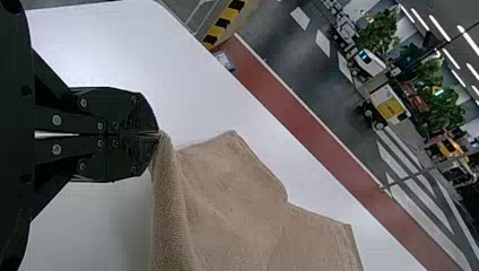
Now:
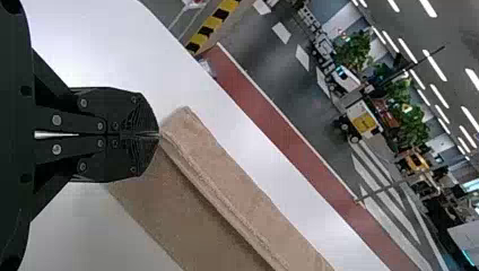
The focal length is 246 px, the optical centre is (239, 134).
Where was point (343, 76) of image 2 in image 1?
[367, 59]
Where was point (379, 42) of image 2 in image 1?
[406, 20]
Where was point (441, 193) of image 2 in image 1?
[477, 180]
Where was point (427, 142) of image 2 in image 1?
[462, 126]
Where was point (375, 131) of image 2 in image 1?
[402, 116]
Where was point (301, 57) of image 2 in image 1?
[321, 42]
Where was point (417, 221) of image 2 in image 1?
[450, 210]
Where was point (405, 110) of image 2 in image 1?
[435, 92]
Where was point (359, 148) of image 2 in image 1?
[385, 135]
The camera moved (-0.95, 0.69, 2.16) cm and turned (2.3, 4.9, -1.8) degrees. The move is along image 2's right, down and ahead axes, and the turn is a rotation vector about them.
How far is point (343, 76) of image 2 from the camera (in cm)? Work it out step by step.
In image 1: (367, 59)
Lens distortion: small
Corrected for the turn = (367, 59) rotated by (-2.3, -4.9, 1.8) degrees = (342, 76)
Disparity in x = 342 − 343 = -1 px, too small to triangulate
Estimated depth ≈ 685.5 cm
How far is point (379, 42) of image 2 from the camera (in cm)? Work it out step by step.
In image 1: (406, 20)
Lens distortion: small
Corrected for the turn = (406, 20) rotated by (-2.3, -4.9, 1.8) degrees = (378, 42)
Disparity in x = 378 − 379 = -1 px, too small to triangulate
Estimated depth ≈ 943.3 cm
